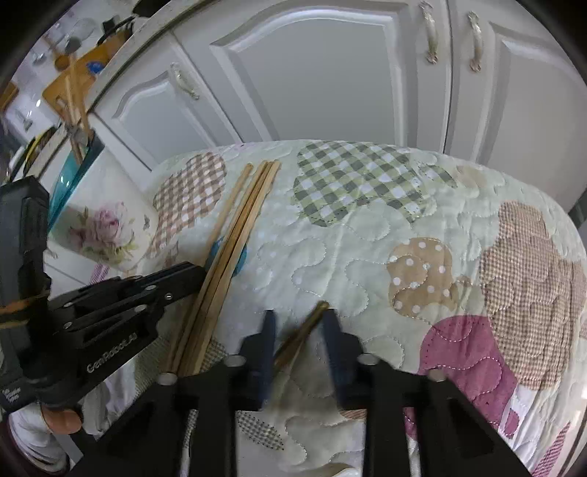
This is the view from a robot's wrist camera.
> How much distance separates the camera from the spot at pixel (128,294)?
From the viewpoint of this photo, the spot at pixel (128,294) is 12.6 cm away.
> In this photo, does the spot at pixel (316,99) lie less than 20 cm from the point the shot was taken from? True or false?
false
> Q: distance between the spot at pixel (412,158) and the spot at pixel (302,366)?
The estimated distance from the spot at pixel (302,366) to the spot at pixel (412,158) is 16.8 cm.
